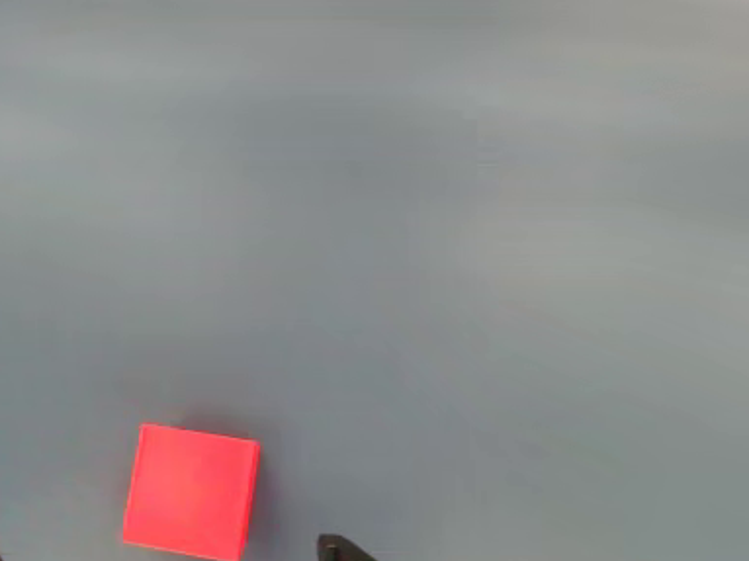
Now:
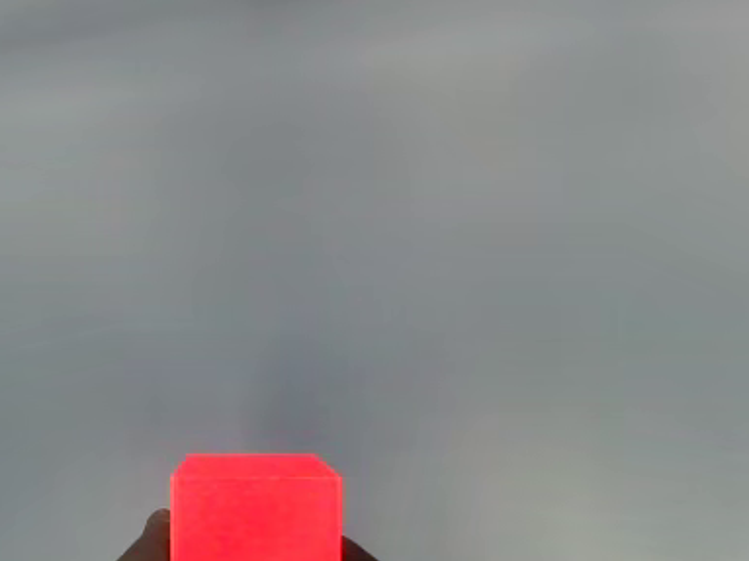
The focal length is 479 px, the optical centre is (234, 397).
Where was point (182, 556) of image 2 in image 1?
moved
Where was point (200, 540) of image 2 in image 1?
moved
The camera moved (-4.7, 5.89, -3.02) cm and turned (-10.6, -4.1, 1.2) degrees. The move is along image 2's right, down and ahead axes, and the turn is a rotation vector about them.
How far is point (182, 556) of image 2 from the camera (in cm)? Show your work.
In image 1: it moved, so can't triangulate
Estimated depth ≈ 10.6 cm
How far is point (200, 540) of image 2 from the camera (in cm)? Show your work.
In image 1: it moved, so can't triangulate
Estimated depth ≈ 10.6 cm
